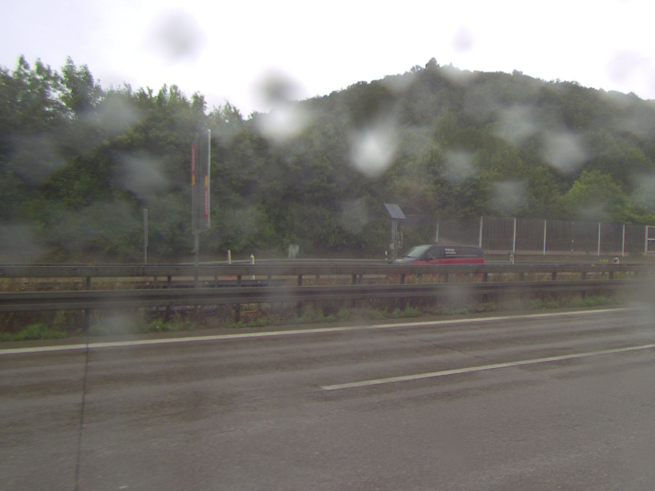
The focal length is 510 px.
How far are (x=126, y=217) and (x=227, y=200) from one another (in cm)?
698

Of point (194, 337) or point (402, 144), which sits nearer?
point (194, 337)

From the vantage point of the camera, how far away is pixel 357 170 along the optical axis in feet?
144

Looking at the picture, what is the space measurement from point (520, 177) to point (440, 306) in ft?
130

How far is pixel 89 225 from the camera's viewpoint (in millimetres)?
32449

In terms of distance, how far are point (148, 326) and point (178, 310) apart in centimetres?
112

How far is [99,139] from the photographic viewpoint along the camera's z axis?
3252 cm

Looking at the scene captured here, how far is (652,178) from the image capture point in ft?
237

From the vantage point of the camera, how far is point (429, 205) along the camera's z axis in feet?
144

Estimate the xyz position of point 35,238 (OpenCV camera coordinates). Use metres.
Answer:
(-16.68, -0.37, 31.55)

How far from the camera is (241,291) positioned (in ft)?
41.9

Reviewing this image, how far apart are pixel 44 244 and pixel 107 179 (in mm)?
5360

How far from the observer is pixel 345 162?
43.2 meters

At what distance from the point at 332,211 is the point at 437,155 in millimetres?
12526

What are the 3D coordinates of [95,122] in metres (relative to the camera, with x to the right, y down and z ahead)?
(-13.74, -7.07, 32.32)

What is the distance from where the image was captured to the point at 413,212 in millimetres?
44512

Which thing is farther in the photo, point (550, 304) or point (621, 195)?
point (621, 195)

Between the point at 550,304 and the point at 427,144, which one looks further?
the point at 427,144

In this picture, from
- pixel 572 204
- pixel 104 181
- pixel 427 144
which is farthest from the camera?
pixel 572 204

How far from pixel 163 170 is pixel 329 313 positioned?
95.9 ft

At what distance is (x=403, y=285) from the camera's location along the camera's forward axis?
11.9m

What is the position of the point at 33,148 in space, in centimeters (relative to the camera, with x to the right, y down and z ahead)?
(-1815, -584, 3418)

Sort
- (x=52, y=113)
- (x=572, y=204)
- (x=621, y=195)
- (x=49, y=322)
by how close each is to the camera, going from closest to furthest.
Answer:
(x=49, y=322) → (x=52, y=113) → (x=572, y=204) → (x=621, y=195)
